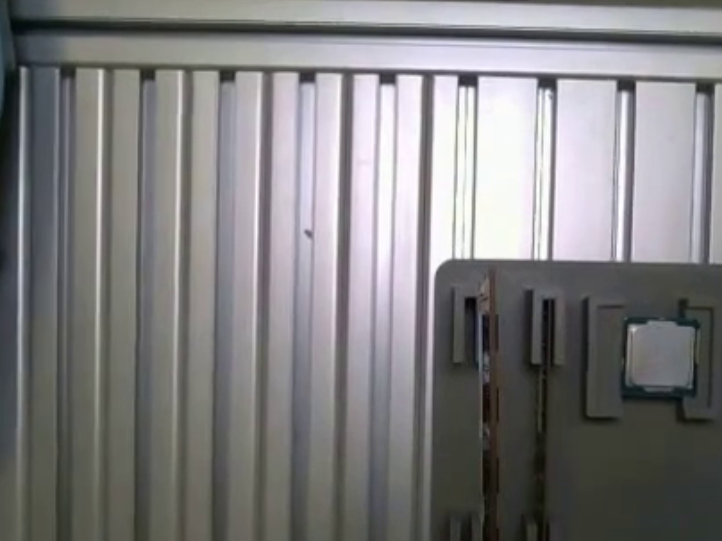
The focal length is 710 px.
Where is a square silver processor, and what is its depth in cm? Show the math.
Position in the image: (660, 356)
Edge pixels: (661, 320), (661, 393)
Span in the image = 393 - 320 = 73 px
Real span: about 3.5 cm
Distance from the camera = focal length * real span / span in the image = 710 * 3.5 / 73 = 34.0 cm
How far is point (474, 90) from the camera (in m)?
0.349
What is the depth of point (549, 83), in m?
0.349
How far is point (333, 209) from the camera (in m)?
0.349
